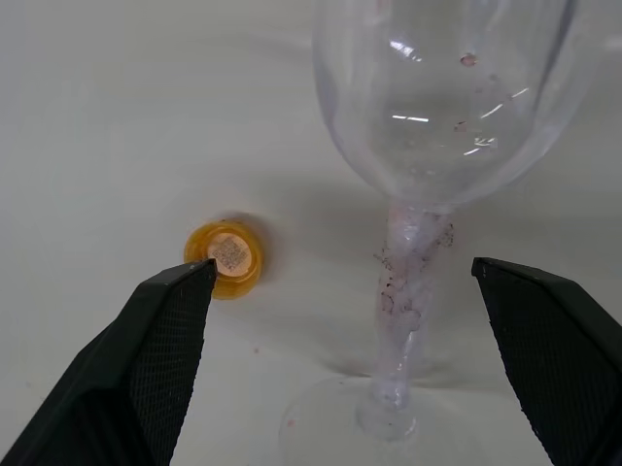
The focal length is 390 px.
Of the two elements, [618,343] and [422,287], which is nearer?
[618,343]

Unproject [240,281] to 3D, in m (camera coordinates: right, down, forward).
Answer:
(-0.027, 0.020, 0.157)

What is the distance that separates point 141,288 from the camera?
76 millimetres

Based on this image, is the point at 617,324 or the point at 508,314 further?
the point at 508,314

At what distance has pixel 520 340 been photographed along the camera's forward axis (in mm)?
82

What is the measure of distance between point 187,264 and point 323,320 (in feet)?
0.257

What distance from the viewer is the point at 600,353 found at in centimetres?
6.1

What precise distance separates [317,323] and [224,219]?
5.8 centimetres

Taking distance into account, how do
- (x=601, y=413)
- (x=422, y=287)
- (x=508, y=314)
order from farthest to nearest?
(x=422, y=287) > (x=508, y=314) > (x=601, y=413)

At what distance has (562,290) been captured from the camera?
0.242 ft

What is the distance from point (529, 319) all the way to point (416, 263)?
0.050 meters

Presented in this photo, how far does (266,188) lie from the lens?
153 millimetres

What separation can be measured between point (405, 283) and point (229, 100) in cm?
9.4

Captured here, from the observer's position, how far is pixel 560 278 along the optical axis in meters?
0.079

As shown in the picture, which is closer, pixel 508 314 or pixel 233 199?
pixel 508 314

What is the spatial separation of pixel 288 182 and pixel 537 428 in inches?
4.26

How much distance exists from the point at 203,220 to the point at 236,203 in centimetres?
1.7

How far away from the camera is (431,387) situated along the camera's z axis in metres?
0.148

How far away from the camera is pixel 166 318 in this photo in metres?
0.071

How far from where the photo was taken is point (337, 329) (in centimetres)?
15.8

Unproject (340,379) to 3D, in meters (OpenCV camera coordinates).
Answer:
(0.015, 0.063, 0.163)

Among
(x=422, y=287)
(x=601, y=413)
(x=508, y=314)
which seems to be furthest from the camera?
(x=422, y=287)

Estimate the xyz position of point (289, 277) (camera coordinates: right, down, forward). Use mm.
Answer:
(-7, 18, 158)
